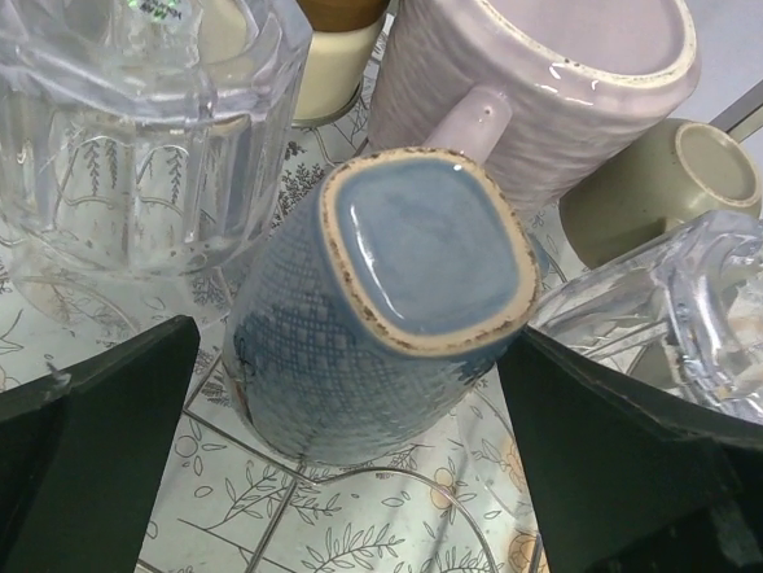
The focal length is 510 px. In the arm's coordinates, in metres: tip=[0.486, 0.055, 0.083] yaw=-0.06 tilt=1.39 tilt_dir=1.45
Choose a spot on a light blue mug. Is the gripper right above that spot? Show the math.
Light blue mug: pixel (391, 288)
Spot straight below the gripper: (339, 331)
Gap right in the image ≈ -0.009 m (as if seen from straight overhead; perspective puts the point's pixel right of the landing spot)
Gap up in the image ≈ -0.016 m (as if seen from straight overhead; perspective puts the point's pixel above the landing spot)
Image right, in the arm's axes = (cos(yaw), sin(yaw)) = (cos(-0.06), sin(-0.06)) = (0.998, -0.060)
Image up, in the arm's axes = (-sin(yaw), cos(yaw)) = (0.060, 0.998)
Move = gap right · image right + gap up · image up = -0.009 · (0.998, -0.060) + (-0.016) · (0.060, 0.998) = (-0.010, -0.015) m
New position = tip + move = (0.486, 0.055) + (-0.010, -0.015) = (0.476, 0.040) m
Distance to move = √((-0.010)² + (-0.015)²) = 0.018 m
Lined up (within 0.02 m)? 0.018 < 0.02, so yes
